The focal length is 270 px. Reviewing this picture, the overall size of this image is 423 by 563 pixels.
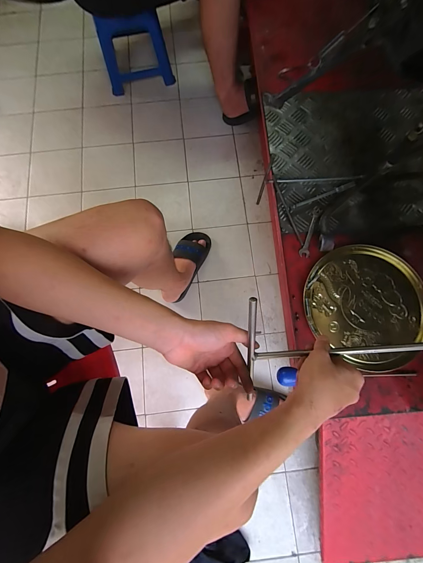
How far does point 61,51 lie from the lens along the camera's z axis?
1.269 metres

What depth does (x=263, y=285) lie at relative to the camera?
90.7 cm

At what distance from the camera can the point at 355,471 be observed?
65.6cm

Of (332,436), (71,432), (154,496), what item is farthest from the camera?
(332,436)

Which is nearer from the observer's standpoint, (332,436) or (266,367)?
(332,436)

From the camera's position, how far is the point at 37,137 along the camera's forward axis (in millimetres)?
1101

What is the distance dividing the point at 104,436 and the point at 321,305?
45.0 centimetres

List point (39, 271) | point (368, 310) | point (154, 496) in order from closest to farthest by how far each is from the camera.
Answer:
point (154, 496), point (39, 271), point (368, 310)

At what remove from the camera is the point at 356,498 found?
26.33 inches

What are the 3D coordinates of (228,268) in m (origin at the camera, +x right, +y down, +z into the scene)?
(0.063, -0.042, 0.935)

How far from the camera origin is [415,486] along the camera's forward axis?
26.03 inches

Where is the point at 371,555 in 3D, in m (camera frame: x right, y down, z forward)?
(0.434, 0.744, 0.686)

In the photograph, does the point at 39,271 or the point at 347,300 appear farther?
the point at 347,300

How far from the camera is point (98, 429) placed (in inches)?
14.03

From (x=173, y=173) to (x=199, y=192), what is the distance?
125mm

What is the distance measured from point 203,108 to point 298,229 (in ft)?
2.761

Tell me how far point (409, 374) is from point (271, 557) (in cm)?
63.6

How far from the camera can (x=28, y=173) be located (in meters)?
1.058

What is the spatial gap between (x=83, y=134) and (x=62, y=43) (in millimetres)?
571

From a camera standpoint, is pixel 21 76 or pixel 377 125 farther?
pixel 21 76

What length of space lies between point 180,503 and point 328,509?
677 mm

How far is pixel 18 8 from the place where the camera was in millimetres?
1340

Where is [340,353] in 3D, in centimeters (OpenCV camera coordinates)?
(17.9, 10.0, 36.0)
